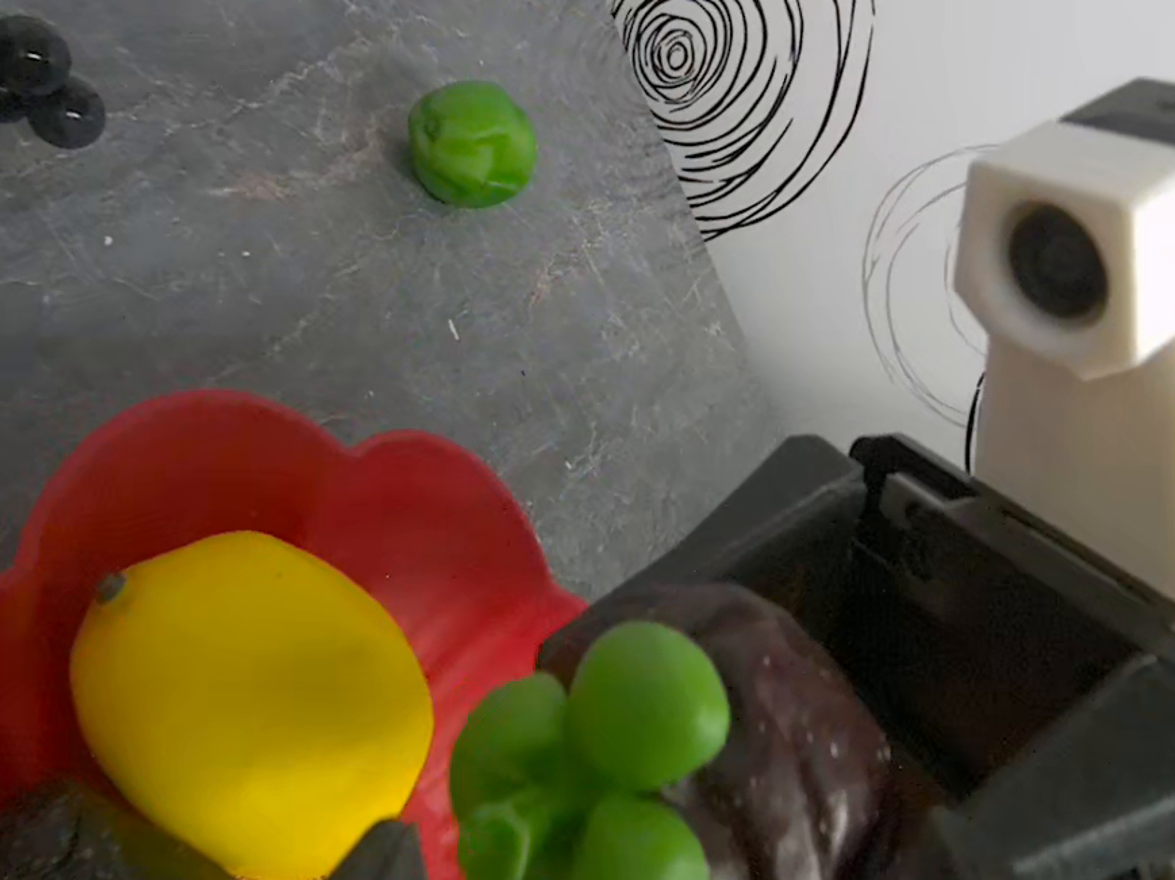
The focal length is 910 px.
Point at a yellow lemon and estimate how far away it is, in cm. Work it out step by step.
Position in the image: (246, 676)
Endpoints: (99, 598), (405, 802)
Apparent size = sqrt((405 - 99)^2 + (802 - 598)^2) = 368 px
Physical size: about 7.9 cm
Depth = focal length * physical size / apparent size = 910 * 7.9 / 368 = 19.5 cm
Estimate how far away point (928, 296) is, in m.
0.700
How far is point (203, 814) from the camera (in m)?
0.179
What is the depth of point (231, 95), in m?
0.330
